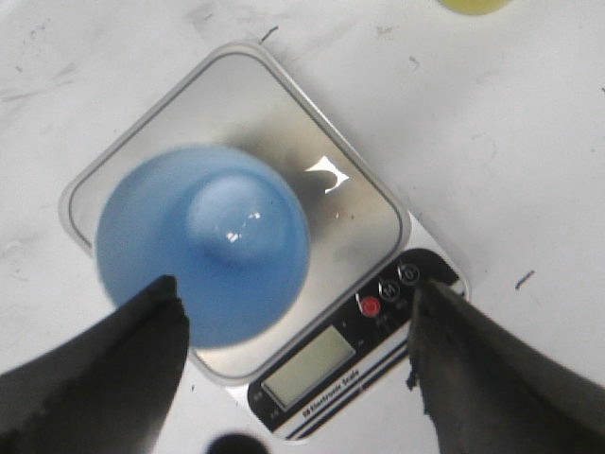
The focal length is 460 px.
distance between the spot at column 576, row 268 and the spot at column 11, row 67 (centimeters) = 35.4
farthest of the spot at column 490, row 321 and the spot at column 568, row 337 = spot at column 568, row 337
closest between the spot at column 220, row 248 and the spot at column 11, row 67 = spot at column 220, row 248
